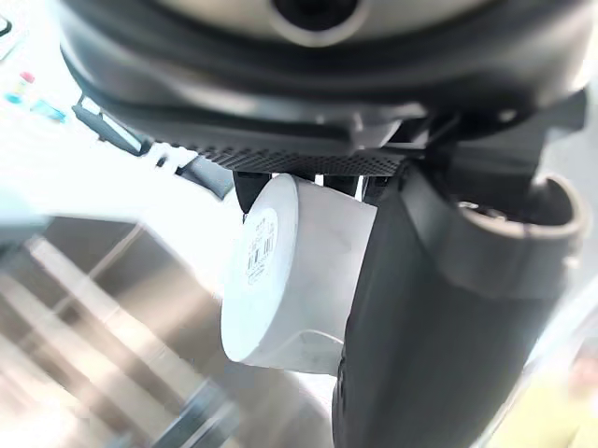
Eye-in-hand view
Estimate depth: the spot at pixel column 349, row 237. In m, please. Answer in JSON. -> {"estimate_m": 0.085}
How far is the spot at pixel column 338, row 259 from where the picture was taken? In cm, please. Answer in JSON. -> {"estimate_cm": 8.1}
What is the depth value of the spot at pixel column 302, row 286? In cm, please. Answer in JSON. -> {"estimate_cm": 7.7}
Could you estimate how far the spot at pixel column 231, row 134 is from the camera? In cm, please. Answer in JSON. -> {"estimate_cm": 5.3}
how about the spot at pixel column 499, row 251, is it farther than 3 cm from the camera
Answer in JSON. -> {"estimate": true}
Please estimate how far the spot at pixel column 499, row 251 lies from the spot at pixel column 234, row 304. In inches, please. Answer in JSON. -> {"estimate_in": 3.3}
